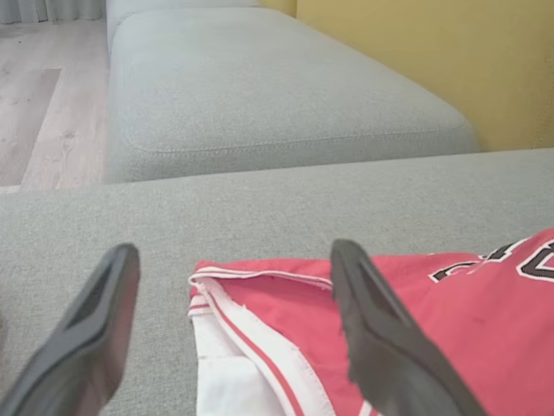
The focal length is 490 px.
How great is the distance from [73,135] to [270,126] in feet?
3.50

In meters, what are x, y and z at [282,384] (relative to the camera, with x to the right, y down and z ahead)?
(0.002, 0.087, 0.240)

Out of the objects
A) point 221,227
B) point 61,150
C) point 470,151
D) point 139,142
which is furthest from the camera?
point 61,150

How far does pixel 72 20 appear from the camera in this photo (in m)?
3.36

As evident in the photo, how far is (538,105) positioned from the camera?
29.45 inches

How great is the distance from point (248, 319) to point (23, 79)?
221.7 cm

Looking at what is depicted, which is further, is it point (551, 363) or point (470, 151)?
point (470, 151)

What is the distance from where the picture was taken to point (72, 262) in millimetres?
356

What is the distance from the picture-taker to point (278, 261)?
1.099 feet

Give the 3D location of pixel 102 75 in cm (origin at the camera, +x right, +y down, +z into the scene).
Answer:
(-78.7, -60.0, 215.5)

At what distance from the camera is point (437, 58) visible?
3.053 feet

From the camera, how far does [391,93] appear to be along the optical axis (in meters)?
0.81

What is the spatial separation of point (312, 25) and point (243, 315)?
54.21 inches

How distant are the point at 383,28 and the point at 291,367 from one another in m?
1.02

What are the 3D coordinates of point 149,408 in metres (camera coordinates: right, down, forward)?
(-0.067, 0.106, 0.250)

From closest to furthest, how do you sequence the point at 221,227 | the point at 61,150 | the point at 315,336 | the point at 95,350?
the point at 95,350 < the point at 315,336 < the point at 221,227 < the point at 61,150

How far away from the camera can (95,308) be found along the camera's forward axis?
0.275ft

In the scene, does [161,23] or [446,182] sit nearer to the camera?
[446,182]

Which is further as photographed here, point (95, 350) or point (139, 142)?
point (139, 142)

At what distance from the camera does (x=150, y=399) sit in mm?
254

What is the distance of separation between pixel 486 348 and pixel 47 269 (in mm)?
290

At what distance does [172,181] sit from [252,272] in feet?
0.73

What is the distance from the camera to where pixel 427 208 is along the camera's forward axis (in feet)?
1.43
